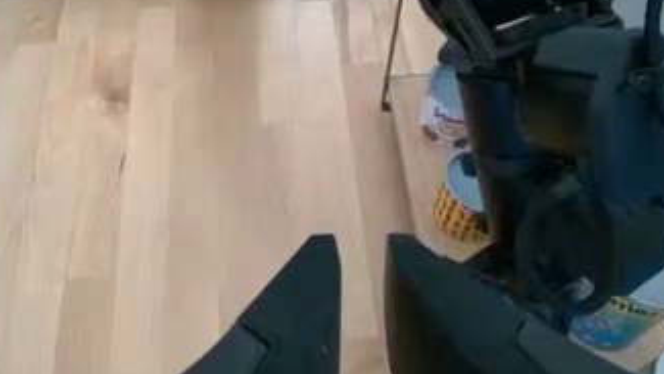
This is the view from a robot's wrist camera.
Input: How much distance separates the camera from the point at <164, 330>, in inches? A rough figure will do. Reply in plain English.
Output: The z-distance from the camera to the point at <164, 330> is 23 in.
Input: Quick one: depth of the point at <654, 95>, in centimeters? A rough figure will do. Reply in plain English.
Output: From the viewpoint of this photo, the point at <654, 95> is 30 cm away.
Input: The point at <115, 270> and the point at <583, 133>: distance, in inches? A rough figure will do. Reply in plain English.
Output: The distance separating the point at <115, 270> and the point at <583, 133> is roughly 18 in.
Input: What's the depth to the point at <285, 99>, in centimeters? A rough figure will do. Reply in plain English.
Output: The point at <285, 99> has a depth from the camera of 73 cm.
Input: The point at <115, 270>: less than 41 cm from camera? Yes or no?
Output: No
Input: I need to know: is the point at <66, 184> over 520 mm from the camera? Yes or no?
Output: Yes
